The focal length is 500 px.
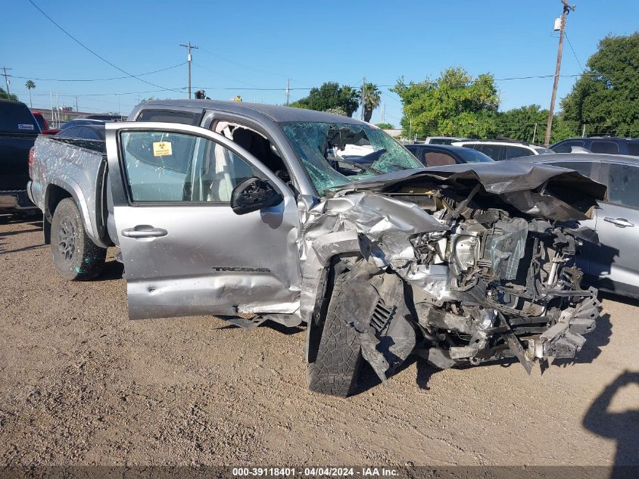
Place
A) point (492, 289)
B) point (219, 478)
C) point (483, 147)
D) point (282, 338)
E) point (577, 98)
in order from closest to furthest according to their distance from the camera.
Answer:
point (219, 478) < point (492, 289) < point (282, 338) < point (483, 147) < point (577, 98)

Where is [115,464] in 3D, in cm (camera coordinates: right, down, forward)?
(-114, 126, 283)

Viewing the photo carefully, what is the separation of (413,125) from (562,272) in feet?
131

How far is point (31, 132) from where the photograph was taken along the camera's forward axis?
28.5 ft

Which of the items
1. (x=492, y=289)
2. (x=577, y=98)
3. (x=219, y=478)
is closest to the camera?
(x=219, y=478)

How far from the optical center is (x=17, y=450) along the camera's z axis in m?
2.88

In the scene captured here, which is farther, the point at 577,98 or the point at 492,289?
the point at 577,98

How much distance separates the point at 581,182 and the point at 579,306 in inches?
35.7

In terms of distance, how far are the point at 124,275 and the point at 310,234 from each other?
1.57 metres

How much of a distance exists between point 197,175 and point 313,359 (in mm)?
1774

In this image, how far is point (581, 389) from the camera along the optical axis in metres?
3.93

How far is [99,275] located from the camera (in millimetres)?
5971

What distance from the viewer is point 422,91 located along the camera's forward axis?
4151 cm

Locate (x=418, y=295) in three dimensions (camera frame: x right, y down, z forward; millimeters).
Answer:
(669, 379, 3418)

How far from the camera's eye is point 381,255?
3.33 metres

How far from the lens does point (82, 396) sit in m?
3.50

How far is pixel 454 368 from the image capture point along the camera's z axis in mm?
4181

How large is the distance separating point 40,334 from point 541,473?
4.07m

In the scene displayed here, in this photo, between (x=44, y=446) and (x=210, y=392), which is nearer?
(x=44, y=446)

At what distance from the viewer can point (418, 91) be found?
4169cm

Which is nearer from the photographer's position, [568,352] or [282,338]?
[568,352]

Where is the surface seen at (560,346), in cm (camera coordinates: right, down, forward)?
(166, 74, 348)

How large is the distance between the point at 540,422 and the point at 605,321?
2483 mm
